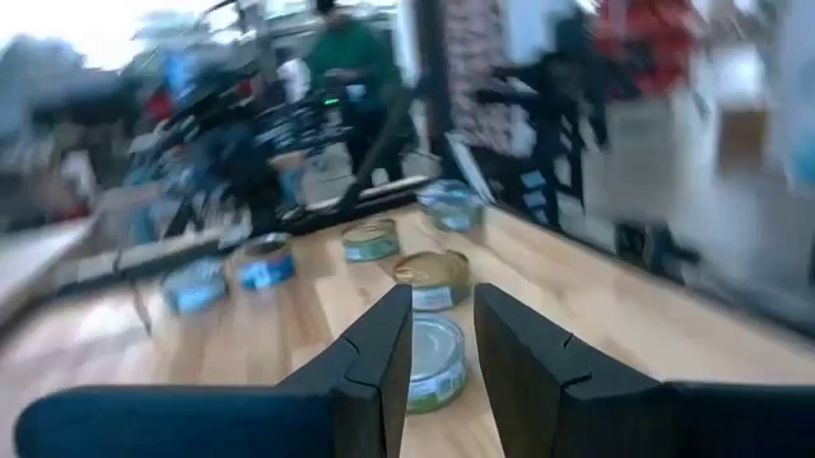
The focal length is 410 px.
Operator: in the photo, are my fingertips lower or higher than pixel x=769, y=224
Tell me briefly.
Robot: The fingertips are lower in the photo.
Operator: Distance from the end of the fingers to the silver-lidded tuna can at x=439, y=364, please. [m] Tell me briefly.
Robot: 0.217 metres away.
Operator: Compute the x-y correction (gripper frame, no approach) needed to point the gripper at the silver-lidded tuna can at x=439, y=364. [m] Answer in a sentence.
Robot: Shift 0.012 metres to the right and 0.145 metres down.
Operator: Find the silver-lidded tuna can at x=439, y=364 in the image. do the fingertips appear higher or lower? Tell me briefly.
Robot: In the image, the fingertips appear higher than the silver-lidded tuna can at x=439, y=364.
